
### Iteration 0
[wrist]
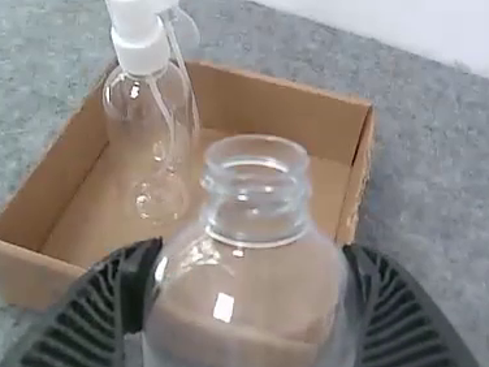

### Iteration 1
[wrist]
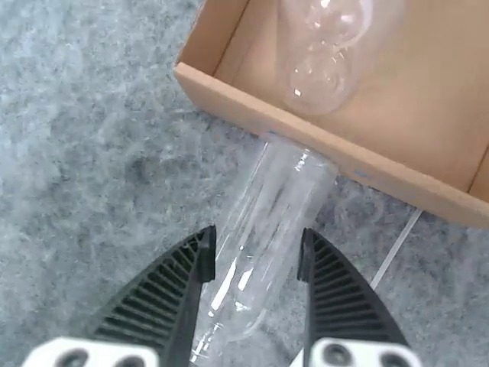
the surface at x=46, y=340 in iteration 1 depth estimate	7.3 inches
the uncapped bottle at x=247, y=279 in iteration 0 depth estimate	4.6 inches
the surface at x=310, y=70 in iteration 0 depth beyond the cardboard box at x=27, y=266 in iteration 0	7.0 inches
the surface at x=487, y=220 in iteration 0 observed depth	14.2 inches
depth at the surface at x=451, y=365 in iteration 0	3.5 inches
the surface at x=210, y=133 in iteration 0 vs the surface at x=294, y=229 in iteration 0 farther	the surface at x=210, y=133 in iteration 0
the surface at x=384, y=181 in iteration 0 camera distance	14.8 inches
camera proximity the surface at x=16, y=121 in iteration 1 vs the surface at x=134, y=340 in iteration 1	the surface at x=134, y=340 in iteration 1
